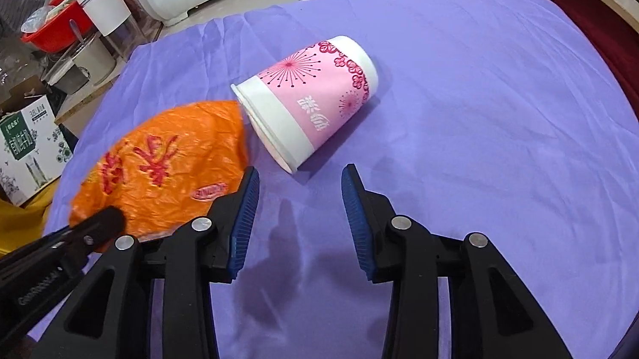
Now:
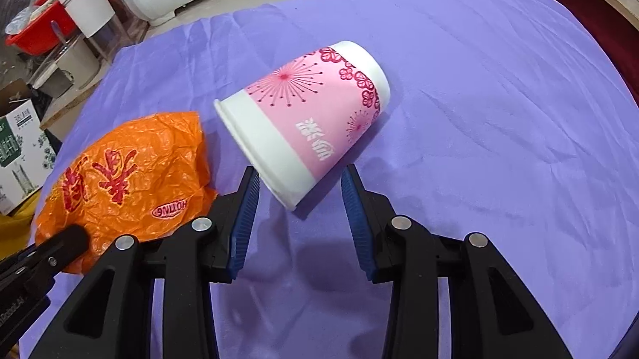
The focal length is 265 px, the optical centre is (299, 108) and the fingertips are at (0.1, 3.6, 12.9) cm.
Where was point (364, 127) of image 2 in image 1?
[354, 106]
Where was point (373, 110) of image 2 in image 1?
[362, 91]
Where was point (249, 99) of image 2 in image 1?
[260, 82]
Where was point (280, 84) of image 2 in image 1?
[285, 70]
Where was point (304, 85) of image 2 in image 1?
[305, 71]
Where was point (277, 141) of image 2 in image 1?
[283, 114]
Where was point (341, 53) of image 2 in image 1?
[336, 45]
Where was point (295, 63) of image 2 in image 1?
[298, 54]
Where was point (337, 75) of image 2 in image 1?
[332, 63]
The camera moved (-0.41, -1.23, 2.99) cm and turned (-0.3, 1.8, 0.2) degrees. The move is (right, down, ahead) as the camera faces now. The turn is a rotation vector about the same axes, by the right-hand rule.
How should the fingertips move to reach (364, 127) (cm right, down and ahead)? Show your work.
Same point in image 1: (354, 106)
Lens distortion: small
Without the rotation = (354, 106) rotated by (0.3, -1.8, -0.2) degrees = (345, 104)
Disparity in y = 104 - 127 = -23 px
Pixels from centre = 104 - 108 = -4 px
Depth = (focal length × move down - pixels from centre × move ahead) / disparity = (265 × (-1.23) - (-4) × 2.99) / (-23) = (-325.95 - (-11.96)) / (-23) = -313.99 / (-23) = 13.7 cm
Right of the camera = (x - centre x) × depth / focal length = (364 - 299) × 13.7 / 265 = 3.4 cm
Down from the camera = (y - centre y) × depth / focal length = (127 - 108) × 13.7 / 265 = 1.0 cm
From the fingertips = (right, down, depth) - fingertips = (3.4, 1.0, 13.7) - (0.1, 3.6, 12.9) = (3.3, -2.6, 0.8) cm
If I closed now, would that point be between the fingertips? no
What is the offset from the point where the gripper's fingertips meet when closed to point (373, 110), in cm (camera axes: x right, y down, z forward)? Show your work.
Same point in image 1: (362, 91)
Lens distortion: small
Without the rotation = (362, 91) rotated by (0.3, -1.8, -0.2) degrees = (353, 90)
Disparity in x = 353 - 373 = -20 px
Pixels from centre = 353 - 299 = 54 px
Depth = (focal length × move right - pixels from centre × move ahead) / disparity = (265 × (-0.41) - 54 × 2.99) / (-20) = (-108.65 - 161.46) / (-20) = -270.11 / (-20) = 13.5 cm
Right of the camera = (x - centre x) × depth / focal length = (373 - 299) × 13.5 / 265 = 3.8 cm
Down from the camera = (y - centre y) × depth / focal length = (110 - 108) × 13.5 / 265 = 0.1 cm
From the fingertips = (right, down, depth) - fingertips = (3.8, 0.1, 13.5) - (0.1, 3.6, 12.9) = (3.7, -3.5, 0.6) cm
If I closed now, would that point be between the fingertips? no
